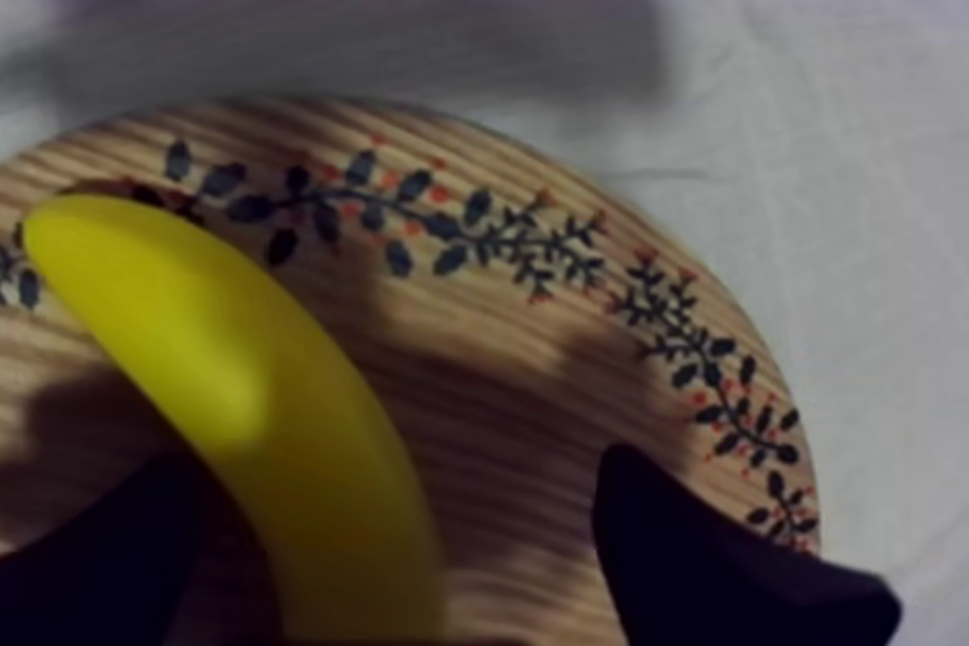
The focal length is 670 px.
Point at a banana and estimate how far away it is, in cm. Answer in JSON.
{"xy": [241, 378], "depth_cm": 9.4}
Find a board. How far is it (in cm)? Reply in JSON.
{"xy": [514, 394], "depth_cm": 14.0}
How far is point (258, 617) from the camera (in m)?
0.136
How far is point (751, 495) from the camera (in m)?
0.156
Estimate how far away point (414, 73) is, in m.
0.130
